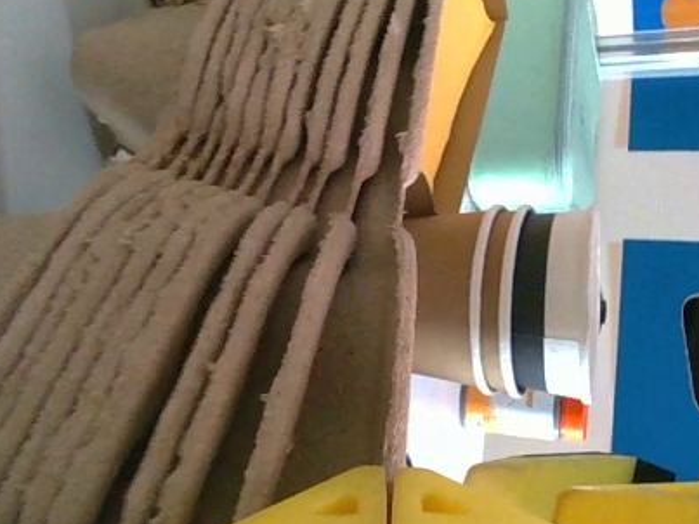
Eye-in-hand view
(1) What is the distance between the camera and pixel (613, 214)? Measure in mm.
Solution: 790 millimetres
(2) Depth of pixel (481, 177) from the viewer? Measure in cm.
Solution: 59.7 centimetres
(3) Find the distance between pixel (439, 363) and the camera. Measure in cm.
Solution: 28.6 centimetres
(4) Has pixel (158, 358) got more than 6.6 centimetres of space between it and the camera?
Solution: yep
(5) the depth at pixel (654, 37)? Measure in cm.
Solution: 79.4 centimetres
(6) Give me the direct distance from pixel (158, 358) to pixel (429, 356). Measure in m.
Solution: 0.178 metres
